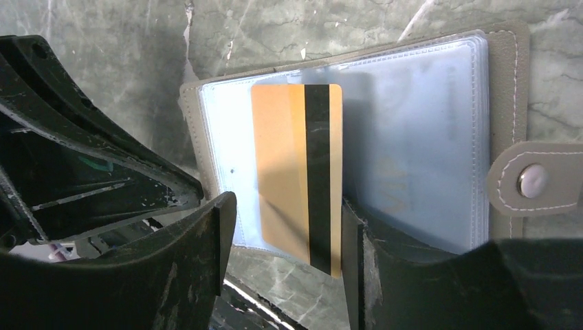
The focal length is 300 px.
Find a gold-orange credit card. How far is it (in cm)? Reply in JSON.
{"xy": [296, 109], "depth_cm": 12.7}
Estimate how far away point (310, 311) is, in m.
0.188
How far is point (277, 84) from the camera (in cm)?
13.3
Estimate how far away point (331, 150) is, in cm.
11.9
